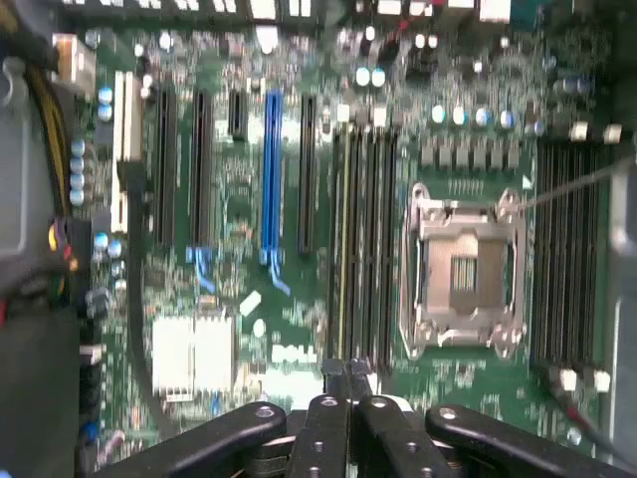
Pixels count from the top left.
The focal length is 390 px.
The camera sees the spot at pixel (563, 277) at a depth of 24 centimetres.
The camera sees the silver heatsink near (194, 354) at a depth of 22 centimetres.
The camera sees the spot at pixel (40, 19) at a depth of 21 centimetres.
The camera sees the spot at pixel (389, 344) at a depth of 23 centimetres.
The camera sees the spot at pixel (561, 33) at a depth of 24 centimetres.
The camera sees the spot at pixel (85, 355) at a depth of 22 centimetres.
